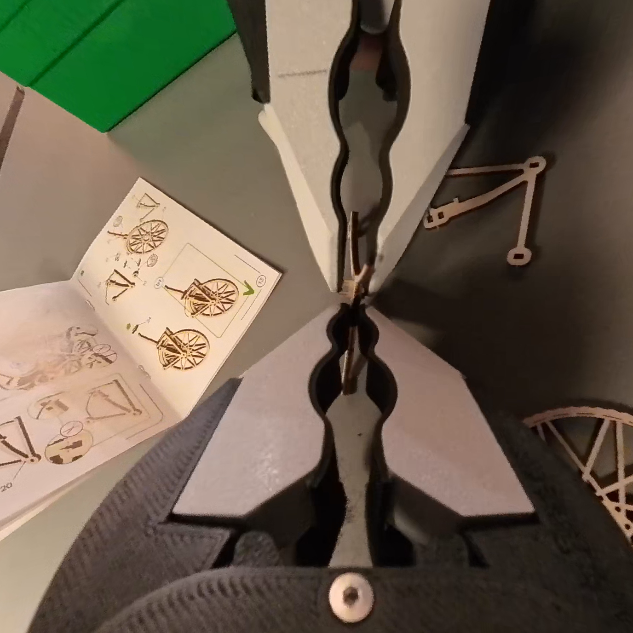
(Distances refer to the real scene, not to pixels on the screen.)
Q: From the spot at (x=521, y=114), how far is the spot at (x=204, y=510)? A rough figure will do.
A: I'd say 18 centimeters.
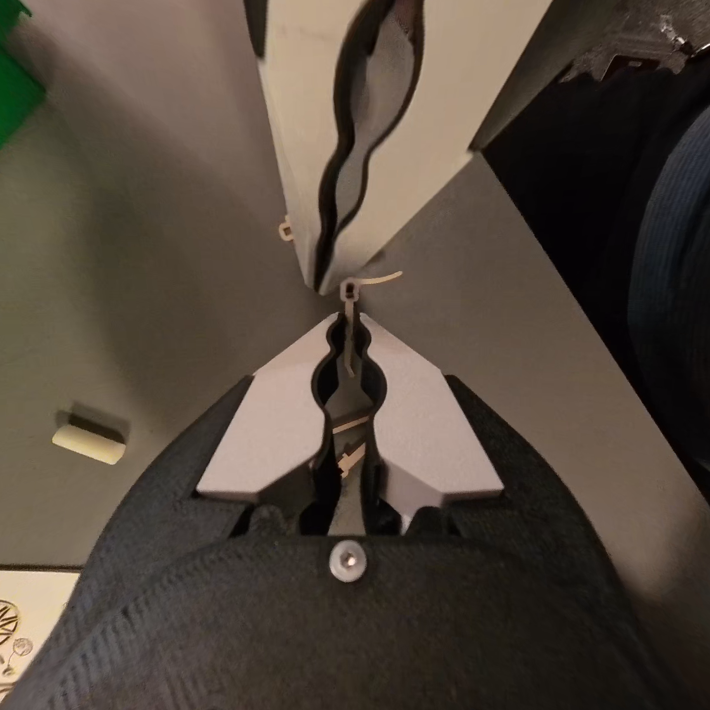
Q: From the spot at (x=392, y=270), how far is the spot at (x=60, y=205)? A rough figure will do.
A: I'd say 16 centimeters.
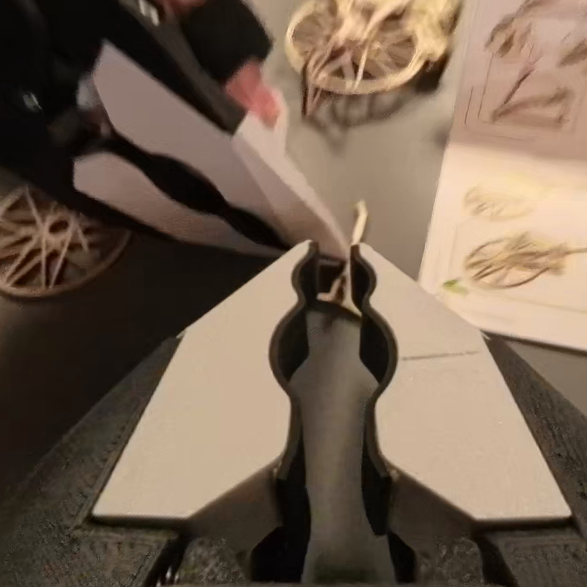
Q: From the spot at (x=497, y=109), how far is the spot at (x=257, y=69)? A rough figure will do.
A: I'd say 10 centimeters.
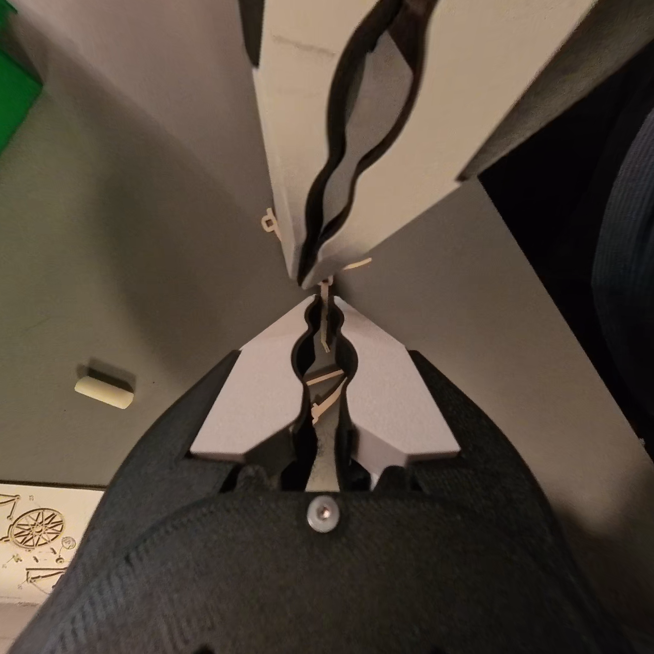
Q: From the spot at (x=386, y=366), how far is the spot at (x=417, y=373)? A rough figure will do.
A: I'd say 1 centimeter.
